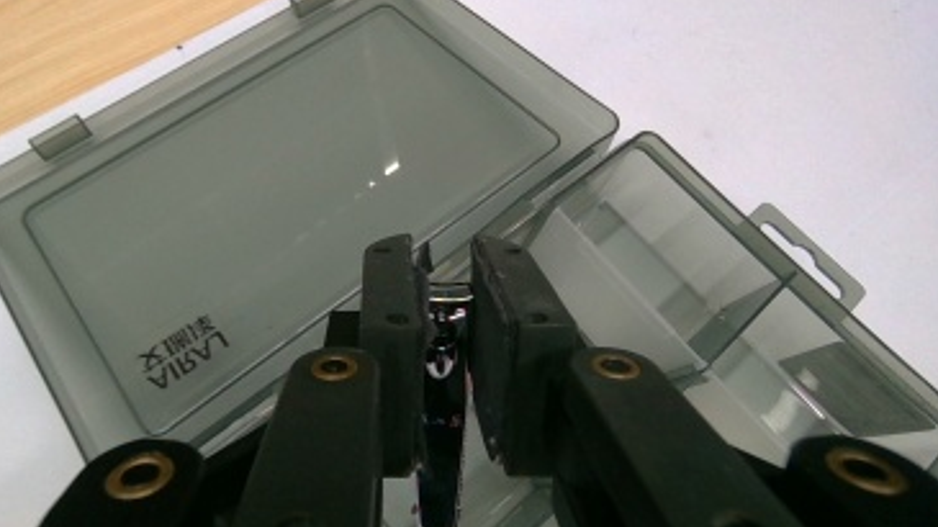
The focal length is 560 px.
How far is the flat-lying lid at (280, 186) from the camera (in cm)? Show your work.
Physical size: about 20.3 cm
Endpoints: (30, 344), (510, 42)
Size in the image = sqrt((510 - 30)^2 + (344 - 42)^2) = 567 px
Depth = focal length * physical size / size in the image = 560 * 20.3 / 567 = 20.0 cm
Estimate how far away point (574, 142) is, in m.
0.200
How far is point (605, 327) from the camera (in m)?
0.183
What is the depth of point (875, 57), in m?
0.259
